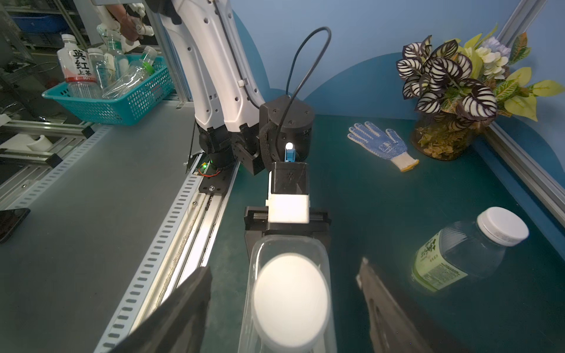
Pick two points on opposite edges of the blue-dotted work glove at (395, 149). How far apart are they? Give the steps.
Physical size ≈ 23.0 cm
Edges: (355, 124), (417, 163)
Apparent size = sqrt((417 - 355)^2 + (163 - 124)^2) = 73 px
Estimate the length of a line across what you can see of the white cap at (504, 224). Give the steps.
Physical size ≈ 4.1 cm
Edges: (492, 240), (513, 213)
Apparent size = sqrt((513 - 492)^2 + (240 - 213)^2) = 34 px
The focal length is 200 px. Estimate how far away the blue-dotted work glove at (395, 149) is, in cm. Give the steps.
Depth = focal length * physical size / apparent size = 200 * 23.0 / 73 = 63.0 cm
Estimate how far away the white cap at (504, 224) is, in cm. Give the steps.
Depth = focal length * physical size / apparent size = 200 * 4.1 / 34 = 24.1 cm
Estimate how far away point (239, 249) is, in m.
0.418
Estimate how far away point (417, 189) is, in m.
0.525
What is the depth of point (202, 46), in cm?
28.7
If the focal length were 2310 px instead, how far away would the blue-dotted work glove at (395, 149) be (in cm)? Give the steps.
Depth = focal length * physical size / apparent size = 2310 * 23.0 / 73 = 727.8 cm
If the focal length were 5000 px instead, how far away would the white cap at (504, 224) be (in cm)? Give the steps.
Depth = focal length * physical size / apparent size = 5000 * 4.1 / 34 = 602.9 cm
